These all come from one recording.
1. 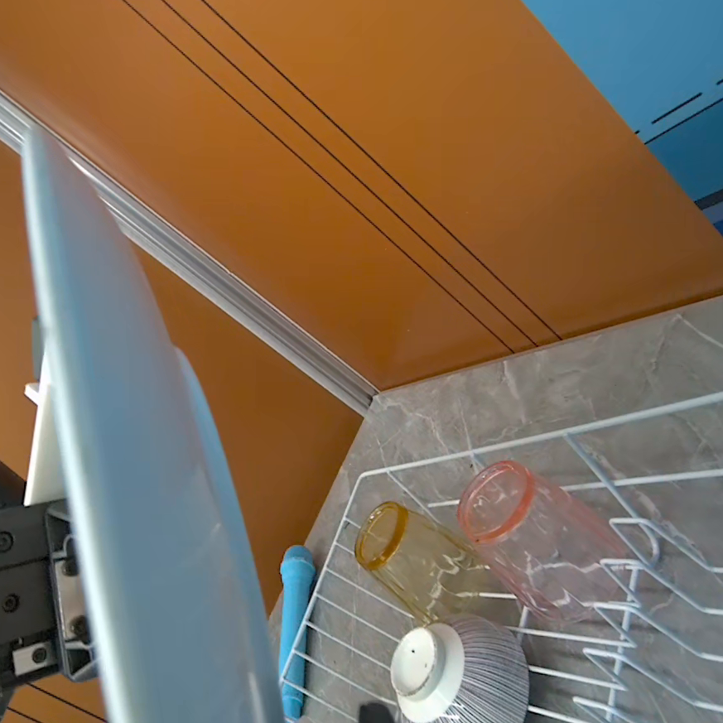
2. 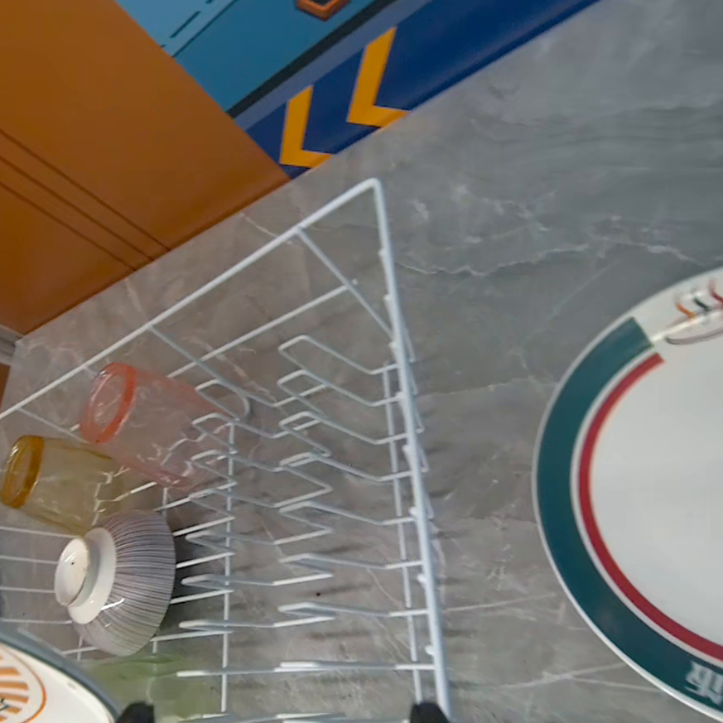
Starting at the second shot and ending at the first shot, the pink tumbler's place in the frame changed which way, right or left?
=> right
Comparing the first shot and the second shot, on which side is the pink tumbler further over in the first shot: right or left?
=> right
